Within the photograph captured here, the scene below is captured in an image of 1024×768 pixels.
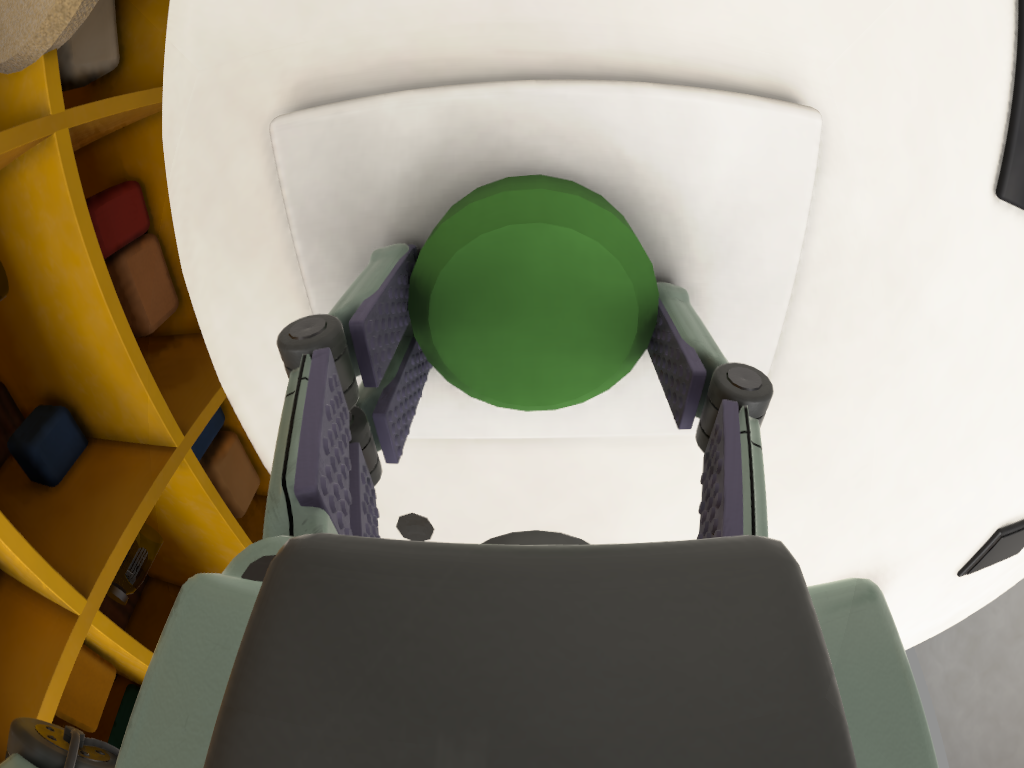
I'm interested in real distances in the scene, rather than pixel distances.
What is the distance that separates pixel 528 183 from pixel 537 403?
63mm

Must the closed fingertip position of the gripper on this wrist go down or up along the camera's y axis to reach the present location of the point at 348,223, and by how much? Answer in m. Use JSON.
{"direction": "up", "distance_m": 0.034}

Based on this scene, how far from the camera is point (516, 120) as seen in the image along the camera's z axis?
0.112 metres

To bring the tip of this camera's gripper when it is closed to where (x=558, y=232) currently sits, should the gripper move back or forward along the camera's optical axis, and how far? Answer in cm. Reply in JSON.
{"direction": "back", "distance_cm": 2.6}

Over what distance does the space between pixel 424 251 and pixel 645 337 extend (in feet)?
0.212

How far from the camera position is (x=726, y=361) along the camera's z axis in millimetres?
103

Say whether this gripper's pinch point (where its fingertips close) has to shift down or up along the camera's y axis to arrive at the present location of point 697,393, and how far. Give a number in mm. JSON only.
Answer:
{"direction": "down", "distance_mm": 17}

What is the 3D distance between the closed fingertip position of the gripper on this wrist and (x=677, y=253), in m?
0.051

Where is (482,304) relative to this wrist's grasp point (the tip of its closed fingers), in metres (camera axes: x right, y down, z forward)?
(-0.014, -0.006, -0.014)

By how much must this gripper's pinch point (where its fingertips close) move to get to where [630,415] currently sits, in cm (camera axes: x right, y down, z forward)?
(3.9, 2.7, 4.1)

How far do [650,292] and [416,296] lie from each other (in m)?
0.063

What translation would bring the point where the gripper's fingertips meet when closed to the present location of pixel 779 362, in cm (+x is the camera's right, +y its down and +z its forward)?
(10.5, 0.6, 3.9)

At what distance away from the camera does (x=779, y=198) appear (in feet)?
0.389

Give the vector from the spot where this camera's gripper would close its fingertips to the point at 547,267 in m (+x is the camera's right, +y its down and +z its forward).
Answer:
(0.003, -0.014, -0.021)

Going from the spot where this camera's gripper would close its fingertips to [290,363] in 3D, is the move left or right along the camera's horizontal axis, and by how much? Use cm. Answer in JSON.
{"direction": "left", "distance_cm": 5.2}

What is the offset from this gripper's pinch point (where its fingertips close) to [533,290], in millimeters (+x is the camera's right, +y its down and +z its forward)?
(-1, -9, -17)

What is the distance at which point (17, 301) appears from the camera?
49.4 centimetres

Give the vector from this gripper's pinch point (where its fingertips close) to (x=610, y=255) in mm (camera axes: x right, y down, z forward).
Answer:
(18, -16, -23)

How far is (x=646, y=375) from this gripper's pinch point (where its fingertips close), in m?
0.052

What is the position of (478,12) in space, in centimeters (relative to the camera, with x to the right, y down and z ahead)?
(-1.0, -10.6, 10.3)
